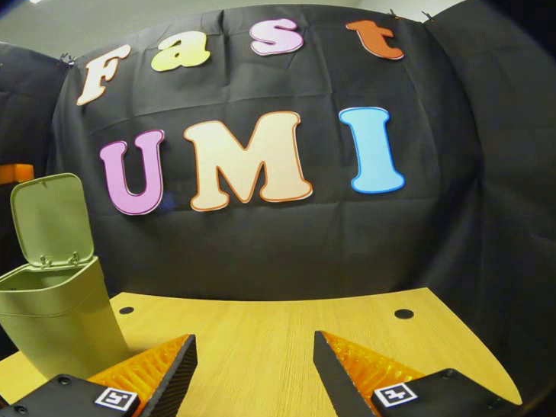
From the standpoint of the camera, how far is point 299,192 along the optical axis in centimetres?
69.2

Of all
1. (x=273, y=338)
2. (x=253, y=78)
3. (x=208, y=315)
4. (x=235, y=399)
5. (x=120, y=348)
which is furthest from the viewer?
(x=253, y=78)

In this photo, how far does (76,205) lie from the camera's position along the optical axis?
0.362m

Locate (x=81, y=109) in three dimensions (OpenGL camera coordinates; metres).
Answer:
(-0.837, 0.529, -0.717)

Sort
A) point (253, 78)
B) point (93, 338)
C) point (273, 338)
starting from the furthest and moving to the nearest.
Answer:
point (253, 78) > point (273, 338) > point (93, 338)

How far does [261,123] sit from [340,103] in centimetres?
25.7

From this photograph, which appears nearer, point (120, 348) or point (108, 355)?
point (108, 355)

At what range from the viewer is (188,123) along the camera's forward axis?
2.314 feet

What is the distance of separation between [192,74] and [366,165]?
0.675 m

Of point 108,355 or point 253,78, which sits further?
point 253,78

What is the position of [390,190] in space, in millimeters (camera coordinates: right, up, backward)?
(337, 67, -673)

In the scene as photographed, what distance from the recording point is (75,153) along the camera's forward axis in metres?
0.729

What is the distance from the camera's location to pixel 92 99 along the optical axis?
0.704 m

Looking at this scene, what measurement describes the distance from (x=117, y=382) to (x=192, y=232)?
67.9 centimetres

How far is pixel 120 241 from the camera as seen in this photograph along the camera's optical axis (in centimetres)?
73.3

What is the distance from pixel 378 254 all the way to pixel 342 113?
1.614ft

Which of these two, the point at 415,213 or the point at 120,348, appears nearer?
the point at 120,348

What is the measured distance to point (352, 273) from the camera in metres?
0.688

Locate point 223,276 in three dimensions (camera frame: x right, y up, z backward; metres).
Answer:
(-0.167, -0.240, -0.716)

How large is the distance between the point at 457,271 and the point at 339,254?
0.478 metres

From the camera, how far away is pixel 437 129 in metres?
0.657

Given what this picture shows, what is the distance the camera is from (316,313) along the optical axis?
0.595m

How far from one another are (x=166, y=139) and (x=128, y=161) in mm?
167
